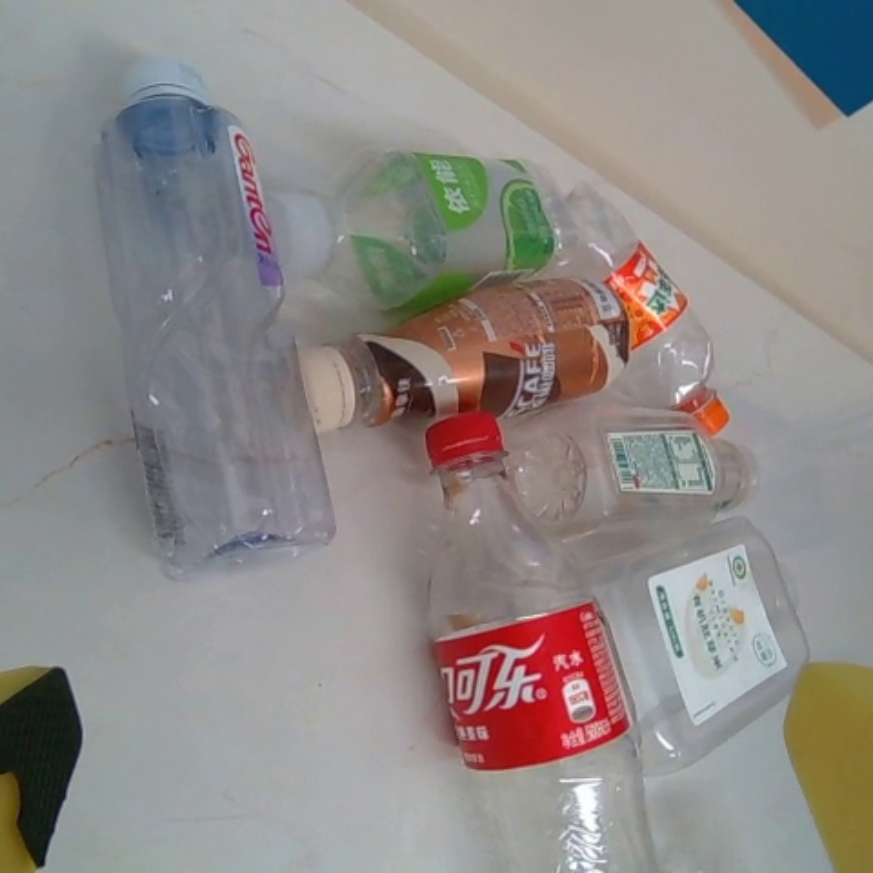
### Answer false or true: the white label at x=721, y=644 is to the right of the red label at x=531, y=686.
true

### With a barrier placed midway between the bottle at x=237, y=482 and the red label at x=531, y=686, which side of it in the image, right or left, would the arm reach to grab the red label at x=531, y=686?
right

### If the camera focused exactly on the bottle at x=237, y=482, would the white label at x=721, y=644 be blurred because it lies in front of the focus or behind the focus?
behind the focus

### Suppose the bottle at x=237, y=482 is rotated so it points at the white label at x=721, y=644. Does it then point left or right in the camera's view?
right

